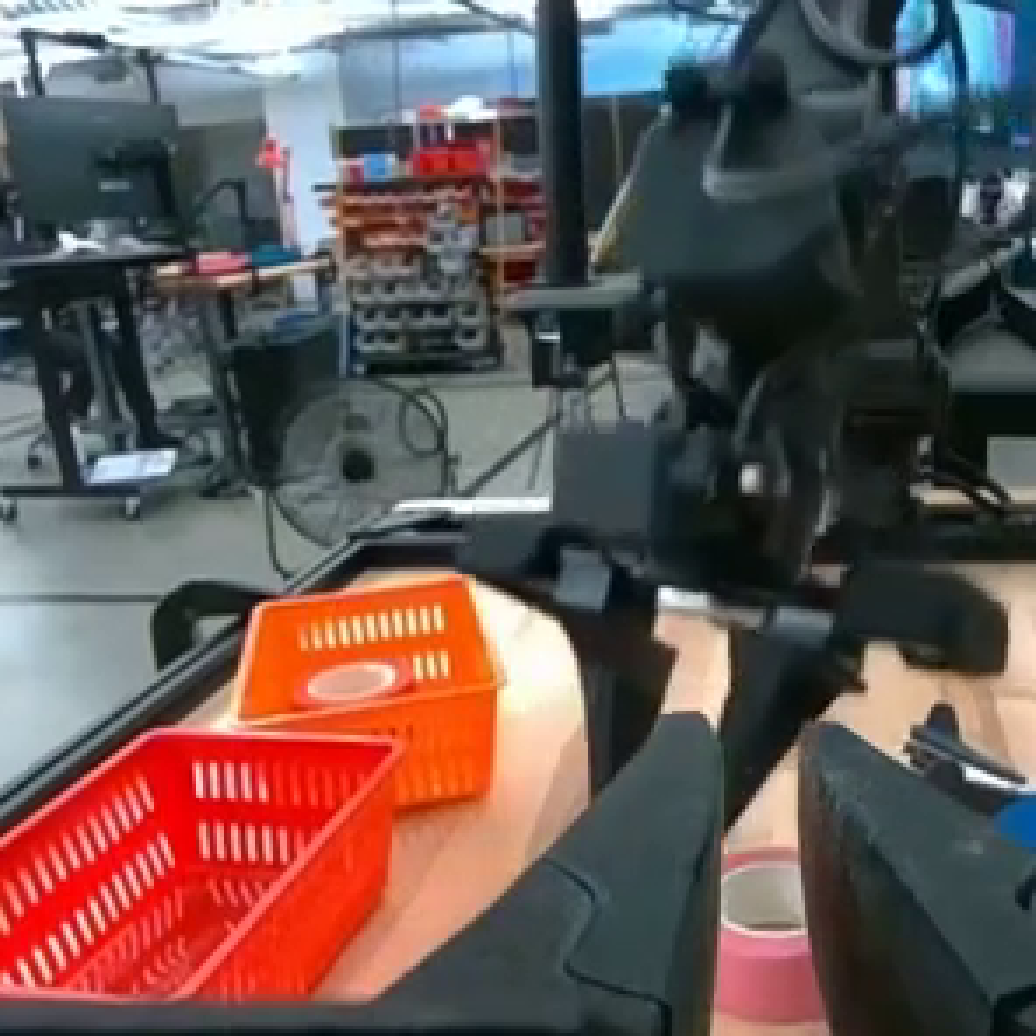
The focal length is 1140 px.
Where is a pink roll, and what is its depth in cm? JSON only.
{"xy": [764, 967], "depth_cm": 38.5}
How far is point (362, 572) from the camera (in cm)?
88.0
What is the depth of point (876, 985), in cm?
8.0
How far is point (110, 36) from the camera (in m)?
4.602
